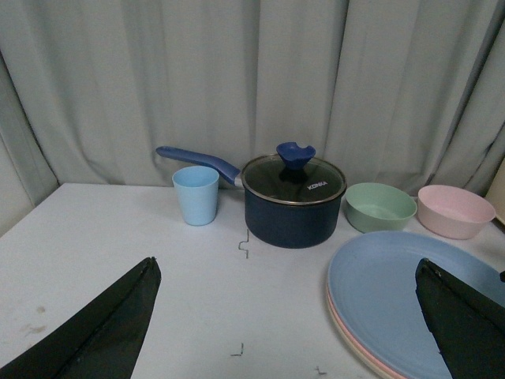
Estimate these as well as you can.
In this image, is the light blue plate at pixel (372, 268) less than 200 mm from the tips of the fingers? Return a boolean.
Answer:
false
